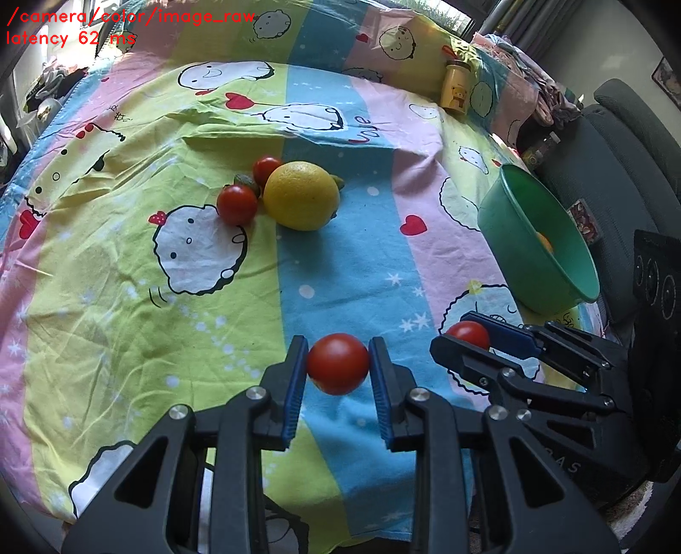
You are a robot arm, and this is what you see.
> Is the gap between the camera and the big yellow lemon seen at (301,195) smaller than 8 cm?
no
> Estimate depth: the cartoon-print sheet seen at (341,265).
20.4 cm
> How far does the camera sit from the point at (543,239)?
24.5 cm
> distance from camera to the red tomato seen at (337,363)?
10.5 cm
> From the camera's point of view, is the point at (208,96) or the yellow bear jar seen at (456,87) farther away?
the yellow bear jar seen at (456,87)
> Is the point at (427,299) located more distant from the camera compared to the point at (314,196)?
yes
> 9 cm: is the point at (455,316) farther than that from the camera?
yes
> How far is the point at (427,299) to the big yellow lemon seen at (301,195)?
13.1 cm
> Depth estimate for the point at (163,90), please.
24.3 cm
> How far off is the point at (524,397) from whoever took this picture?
8.3 cm
